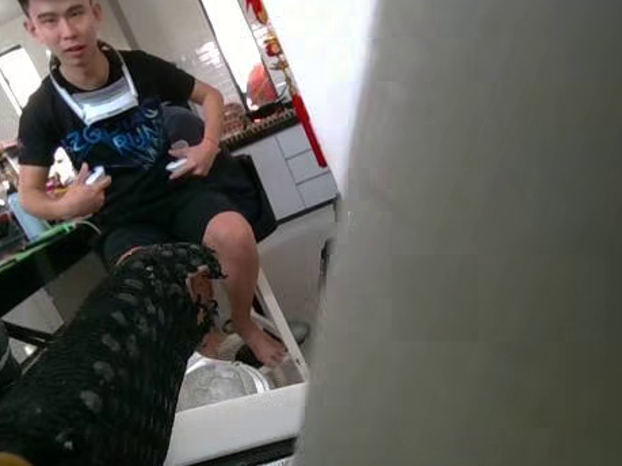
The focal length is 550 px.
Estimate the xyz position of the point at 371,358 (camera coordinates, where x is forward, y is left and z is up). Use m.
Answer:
(0.052, -0.006, -0.012)

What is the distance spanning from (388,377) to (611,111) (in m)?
0.030

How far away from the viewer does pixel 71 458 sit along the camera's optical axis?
0.284ft

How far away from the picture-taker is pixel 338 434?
53 millimetres

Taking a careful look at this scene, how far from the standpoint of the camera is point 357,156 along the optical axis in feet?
0.177

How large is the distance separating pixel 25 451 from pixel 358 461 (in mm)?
60

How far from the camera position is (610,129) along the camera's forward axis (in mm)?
41

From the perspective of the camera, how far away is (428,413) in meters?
0.060

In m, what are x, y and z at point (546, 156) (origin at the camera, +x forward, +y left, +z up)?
(0.042, -0.018, 0.006)

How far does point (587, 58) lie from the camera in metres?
0.042

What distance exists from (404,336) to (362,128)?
2.1 cm

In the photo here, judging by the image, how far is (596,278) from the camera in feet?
0.163

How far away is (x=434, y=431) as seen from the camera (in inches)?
2.39

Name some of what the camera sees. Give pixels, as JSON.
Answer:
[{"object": "person", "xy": [130, 138]}]
